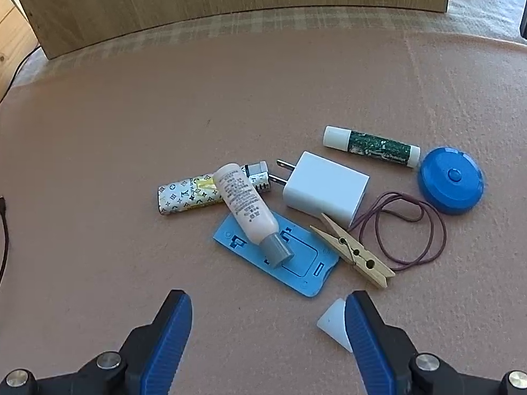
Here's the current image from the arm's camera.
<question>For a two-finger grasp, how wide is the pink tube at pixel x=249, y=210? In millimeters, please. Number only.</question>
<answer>20</answer>
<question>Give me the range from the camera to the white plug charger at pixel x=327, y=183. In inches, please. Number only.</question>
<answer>8</answer>
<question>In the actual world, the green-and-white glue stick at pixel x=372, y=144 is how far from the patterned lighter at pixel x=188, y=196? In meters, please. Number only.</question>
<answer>0.13</answer>
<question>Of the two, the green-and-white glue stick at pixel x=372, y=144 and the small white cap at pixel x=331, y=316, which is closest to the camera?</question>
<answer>small white cap</answer>
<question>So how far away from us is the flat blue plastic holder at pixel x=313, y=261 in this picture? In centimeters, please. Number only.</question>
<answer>20</answer>
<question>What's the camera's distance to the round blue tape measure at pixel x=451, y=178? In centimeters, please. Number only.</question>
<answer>20</answer>
